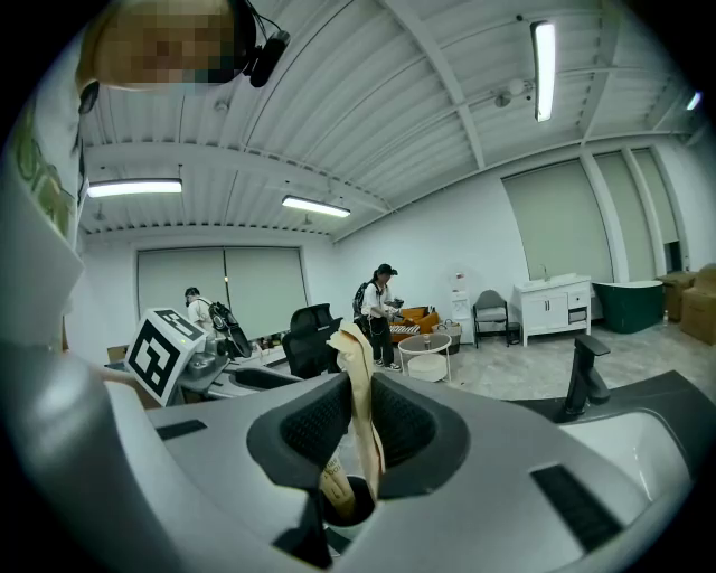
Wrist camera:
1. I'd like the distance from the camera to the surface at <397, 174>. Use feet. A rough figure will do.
8 ft
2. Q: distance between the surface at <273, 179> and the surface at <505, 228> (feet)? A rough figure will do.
12 ft
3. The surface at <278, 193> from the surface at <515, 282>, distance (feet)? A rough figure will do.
14 ft
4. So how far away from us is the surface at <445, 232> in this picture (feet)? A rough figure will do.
10 ft
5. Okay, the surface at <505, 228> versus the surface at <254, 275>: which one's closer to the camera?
the surface at <505, 228>
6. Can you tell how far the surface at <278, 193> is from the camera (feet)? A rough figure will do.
8 ft
